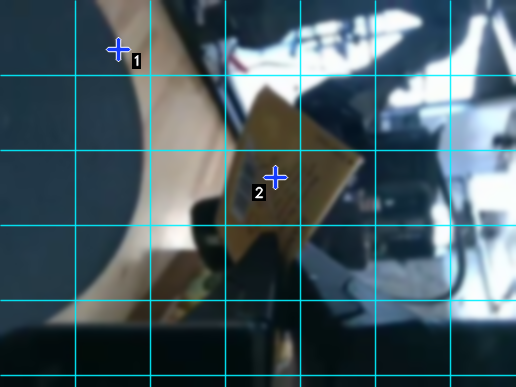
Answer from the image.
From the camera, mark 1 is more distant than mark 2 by 0.321 meters.
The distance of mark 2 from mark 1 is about 0.407 meters.
